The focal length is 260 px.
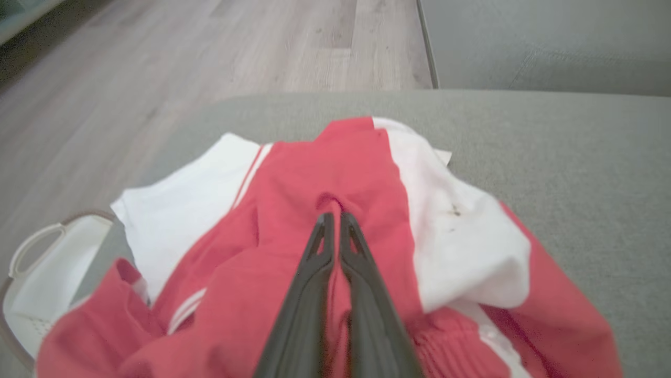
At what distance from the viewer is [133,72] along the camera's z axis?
101.5 cm

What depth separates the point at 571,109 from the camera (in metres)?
0.260

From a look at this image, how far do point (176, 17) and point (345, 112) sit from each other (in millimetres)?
1547

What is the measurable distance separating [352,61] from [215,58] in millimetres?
567

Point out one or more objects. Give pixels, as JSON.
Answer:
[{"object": "garment", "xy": [367, 173]}]

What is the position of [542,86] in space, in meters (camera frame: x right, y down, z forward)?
(0.332, -0.184, 0.399)

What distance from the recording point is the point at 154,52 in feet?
3.583

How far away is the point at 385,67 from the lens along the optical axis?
0.947 metres

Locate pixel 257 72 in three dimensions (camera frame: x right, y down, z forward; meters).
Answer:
(-0.298, -0.489, 0.966)

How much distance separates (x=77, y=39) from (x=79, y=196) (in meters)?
1.143

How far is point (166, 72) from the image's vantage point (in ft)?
3.284

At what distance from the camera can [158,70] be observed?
101.1cm

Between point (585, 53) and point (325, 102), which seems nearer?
point (325, 102)

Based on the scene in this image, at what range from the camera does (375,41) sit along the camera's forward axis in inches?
41.23

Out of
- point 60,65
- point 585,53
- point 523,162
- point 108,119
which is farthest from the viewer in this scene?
point 60,65

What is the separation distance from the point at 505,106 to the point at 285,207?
261 millimetres

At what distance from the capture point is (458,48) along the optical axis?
1.746 feet

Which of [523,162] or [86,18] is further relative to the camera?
[86,18]
